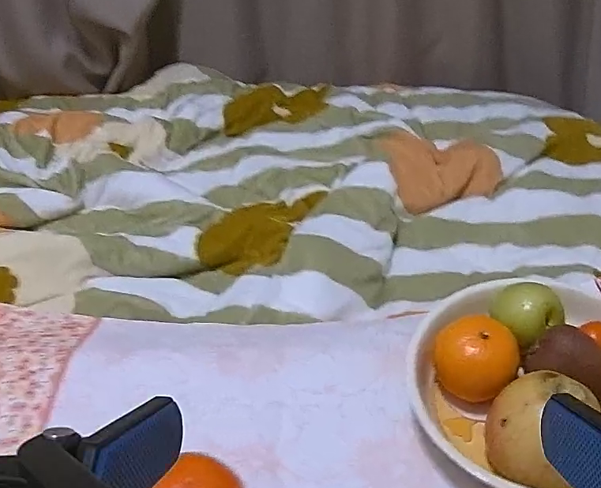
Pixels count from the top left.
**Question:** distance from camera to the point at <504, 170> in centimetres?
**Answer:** about 98.6 centimeters

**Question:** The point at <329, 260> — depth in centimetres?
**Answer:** about 75.3 centimeters

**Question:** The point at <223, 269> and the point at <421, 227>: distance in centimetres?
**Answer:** about 31.0 centimeters

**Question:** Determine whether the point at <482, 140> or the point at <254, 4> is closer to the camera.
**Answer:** the point at <482, 140>

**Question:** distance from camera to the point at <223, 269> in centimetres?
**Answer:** about 82.1 centimeters

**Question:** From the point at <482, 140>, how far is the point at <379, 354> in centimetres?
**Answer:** about 74.3 centimeters

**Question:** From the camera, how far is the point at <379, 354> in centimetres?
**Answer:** about 42.9 centimeters

